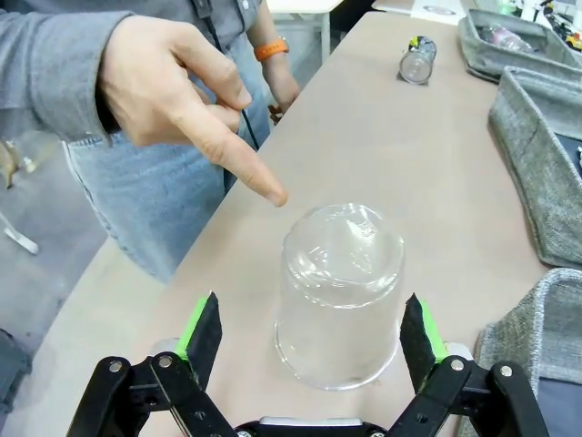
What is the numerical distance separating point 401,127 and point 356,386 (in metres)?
0.354

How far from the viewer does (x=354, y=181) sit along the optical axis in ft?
1.189

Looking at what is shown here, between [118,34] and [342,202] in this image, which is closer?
[118,34]

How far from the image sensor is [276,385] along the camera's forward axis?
21.9cm

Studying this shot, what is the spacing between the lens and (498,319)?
0.232 meters

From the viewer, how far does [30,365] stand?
107.4cm

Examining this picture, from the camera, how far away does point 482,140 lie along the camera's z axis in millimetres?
402

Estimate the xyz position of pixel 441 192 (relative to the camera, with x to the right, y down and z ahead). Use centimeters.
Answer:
(17.1, -3.7, 34.0)

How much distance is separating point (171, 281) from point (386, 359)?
0.643 feet

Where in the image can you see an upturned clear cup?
[338,291]

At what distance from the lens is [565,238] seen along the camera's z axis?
235 mm

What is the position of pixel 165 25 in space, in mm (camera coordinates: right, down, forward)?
(-75, -121, 166)

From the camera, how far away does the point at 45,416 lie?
925mm

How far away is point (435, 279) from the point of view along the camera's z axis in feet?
0.877

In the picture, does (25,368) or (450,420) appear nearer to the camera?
(450,420)

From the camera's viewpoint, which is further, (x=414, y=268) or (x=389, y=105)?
(x=389, y=105)

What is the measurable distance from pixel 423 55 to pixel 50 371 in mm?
1669

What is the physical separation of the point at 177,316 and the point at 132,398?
0.612 ft
